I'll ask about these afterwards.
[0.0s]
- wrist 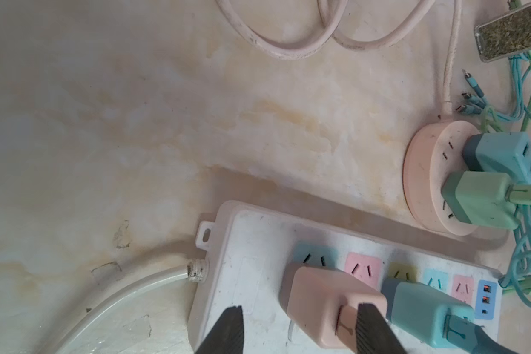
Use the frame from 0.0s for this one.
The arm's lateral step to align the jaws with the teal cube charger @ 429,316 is 0.082m to the right.
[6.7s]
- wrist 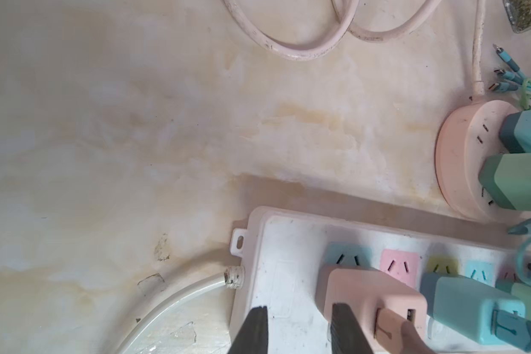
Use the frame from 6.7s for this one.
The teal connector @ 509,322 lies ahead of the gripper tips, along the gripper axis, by 0.041m.
